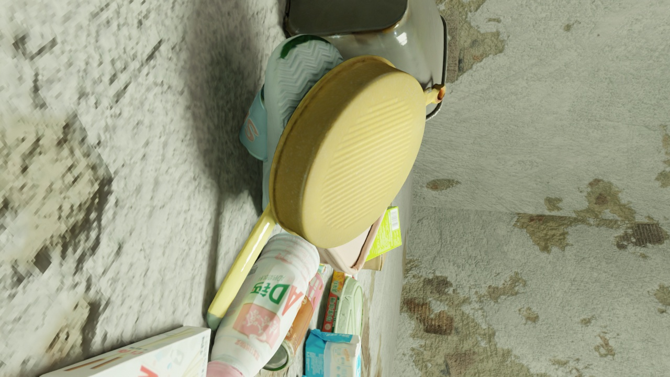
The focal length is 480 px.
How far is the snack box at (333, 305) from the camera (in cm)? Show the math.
Edge pixels: (341, 272), (327, 332)
True span across the line of sight ≈ 12.4 cm
Apparent span = √((341 - 327)² + (332 - 272)²) = 62 px
Distance = focal length · true span / apparent span = 480 · 12.4 / 62 = 96.0 cm
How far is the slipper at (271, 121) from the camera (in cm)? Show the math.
Edge pixels: (342, 57), (262, 209)
True span across the line of sight ≈ 18.0 cm
Apparent span = √((342 - 262)² + (209 - 57)²) = 172 px
Distance = focal length · true span / apparent span = 480 · 18.0 / 172 = 50.2 cm
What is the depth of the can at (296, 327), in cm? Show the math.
Edge pixels: (325, 267), (268, 371)
True span across the line of sight ≈ 14.5 cm
Apparent span = √((325 - 268)² + (371 - 267)²) = 119 px
Distance = focal length · true span / apparent span = 480 · 14.5 / 119 = 58.5 cm
